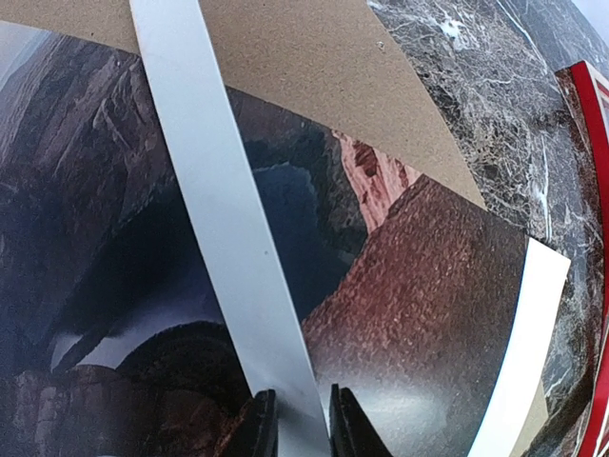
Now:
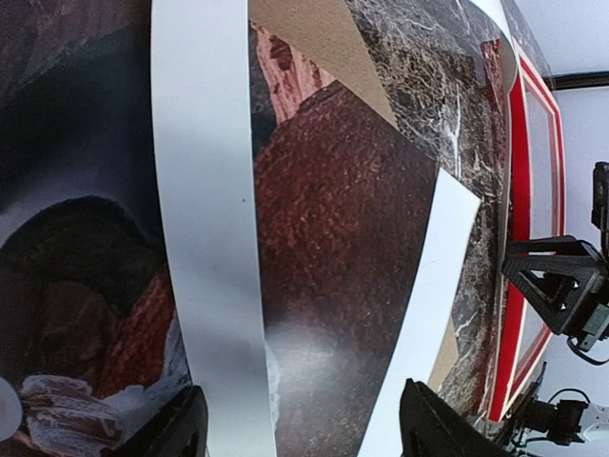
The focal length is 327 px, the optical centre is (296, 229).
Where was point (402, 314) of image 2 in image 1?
[491, 389]
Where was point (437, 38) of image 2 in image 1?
[516, 91]
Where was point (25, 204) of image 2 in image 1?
[139, 329]
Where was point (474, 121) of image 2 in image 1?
[562, 171]
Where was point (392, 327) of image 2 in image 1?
[480, 403]
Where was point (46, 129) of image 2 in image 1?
[151, 263]
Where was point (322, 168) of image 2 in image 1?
[413, 268]
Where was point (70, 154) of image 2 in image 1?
[177, 286]
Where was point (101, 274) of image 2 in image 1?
[212, 384]
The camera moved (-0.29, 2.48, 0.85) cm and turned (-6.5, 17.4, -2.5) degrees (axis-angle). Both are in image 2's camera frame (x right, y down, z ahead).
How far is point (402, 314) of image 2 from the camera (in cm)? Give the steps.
Match in image 1: (491, 389)
Lens distortion: too large to triangulate
Depth ≈ 15.6 cm
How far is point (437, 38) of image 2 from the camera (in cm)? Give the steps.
Match in image 1: (516, 91)
Lens distortion: too large to triangulate
Depth ≈ 18.3 cm
